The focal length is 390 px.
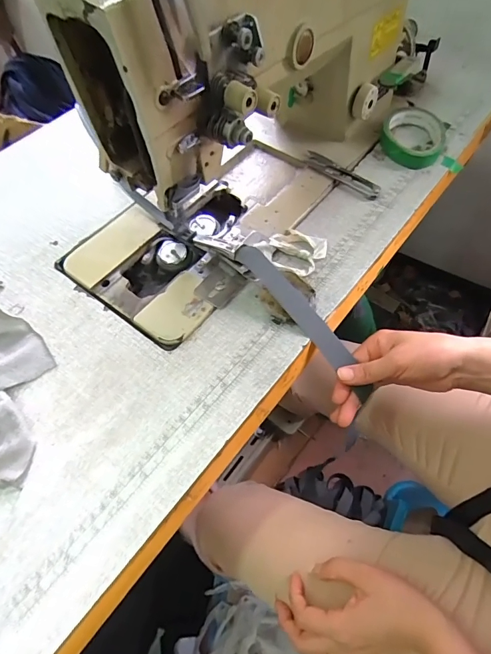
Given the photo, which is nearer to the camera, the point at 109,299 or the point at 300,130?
the point at 109,299

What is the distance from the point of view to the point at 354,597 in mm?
381

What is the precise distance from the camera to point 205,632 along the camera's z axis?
84.2 centimetres

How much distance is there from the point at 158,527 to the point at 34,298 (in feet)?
0.886

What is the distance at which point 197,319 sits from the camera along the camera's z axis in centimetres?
41.1

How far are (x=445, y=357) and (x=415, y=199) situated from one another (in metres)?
0.224

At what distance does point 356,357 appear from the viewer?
40.5 centimetres

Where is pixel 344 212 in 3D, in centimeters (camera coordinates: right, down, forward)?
(12.4, -14.1, 47.4)

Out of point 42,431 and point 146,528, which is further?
point 42,431

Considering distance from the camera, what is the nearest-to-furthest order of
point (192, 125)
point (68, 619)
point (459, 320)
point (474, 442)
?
point (68, 619) → point (192, 125) → point (474, 442) → point (459, 320)

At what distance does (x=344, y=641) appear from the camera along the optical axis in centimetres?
35.7

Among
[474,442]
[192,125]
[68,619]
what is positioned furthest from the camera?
[474,442]

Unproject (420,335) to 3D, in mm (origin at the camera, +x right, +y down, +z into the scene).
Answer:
(177, 8, 379)

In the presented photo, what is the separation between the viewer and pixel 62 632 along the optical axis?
0.966 ft

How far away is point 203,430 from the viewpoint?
0.358m

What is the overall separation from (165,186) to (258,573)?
0.421 m

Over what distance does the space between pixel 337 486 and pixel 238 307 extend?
636 mm

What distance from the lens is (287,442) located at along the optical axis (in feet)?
3.335

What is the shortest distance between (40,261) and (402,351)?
0.402m

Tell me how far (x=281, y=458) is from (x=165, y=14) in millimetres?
925

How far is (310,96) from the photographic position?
49.9 centimetres

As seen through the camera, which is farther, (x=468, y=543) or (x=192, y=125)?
(x=468, y=543)

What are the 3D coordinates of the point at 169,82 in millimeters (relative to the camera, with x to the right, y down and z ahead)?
(-54, -182, 302)
